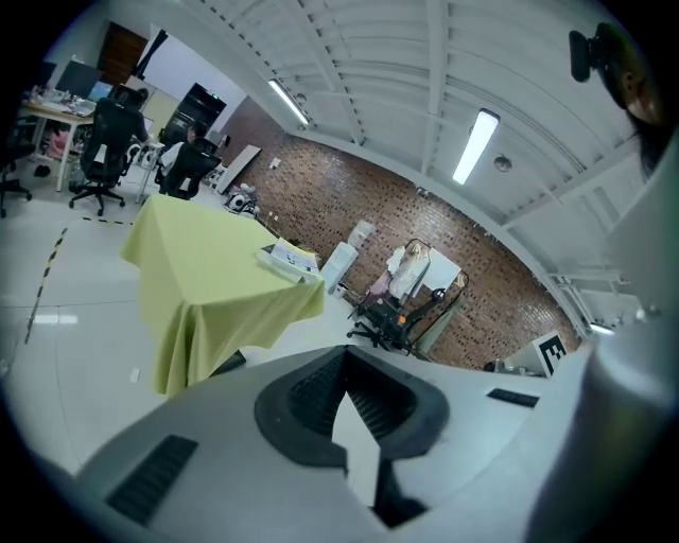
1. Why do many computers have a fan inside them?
The fan moves air through the computer to keep its parts from overheating.
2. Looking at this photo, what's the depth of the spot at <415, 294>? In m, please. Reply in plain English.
It's roughly 2.00 m from the lens.
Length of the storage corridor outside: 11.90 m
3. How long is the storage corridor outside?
The storage corridor outside is 11.90 m long.
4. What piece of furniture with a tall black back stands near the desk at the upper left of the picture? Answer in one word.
Chair
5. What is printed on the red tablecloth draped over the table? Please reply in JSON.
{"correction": "The tablecloth is yellow-green, not red, and it looks plain."}
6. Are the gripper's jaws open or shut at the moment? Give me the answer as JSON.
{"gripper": "open"}
